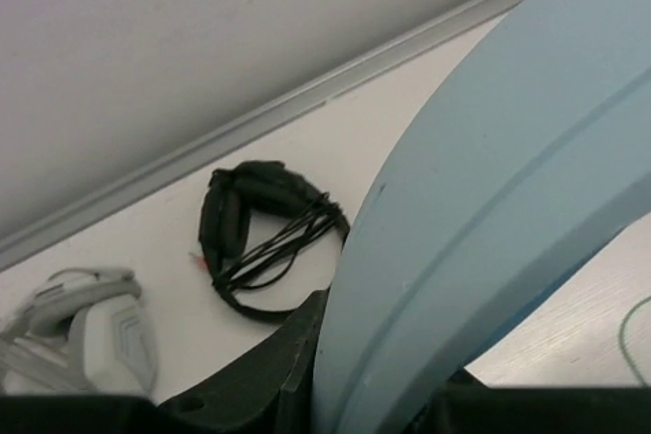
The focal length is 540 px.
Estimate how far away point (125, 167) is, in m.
0.712
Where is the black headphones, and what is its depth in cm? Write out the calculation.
Pixel: (266, 188)
Edge pixels: (216, 291), (301, 177)
Size in pixels = sqrt((301 - 216)^2 + (291 - 177)^2) = 142 px
True size ≈ 15.5 cm
Depth = focal length * true size / size in pixels = 540 * 15.5 / 142 = 58.9 cm
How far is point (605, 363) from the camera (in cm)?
54.8
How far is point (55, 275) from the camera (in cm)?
55.4
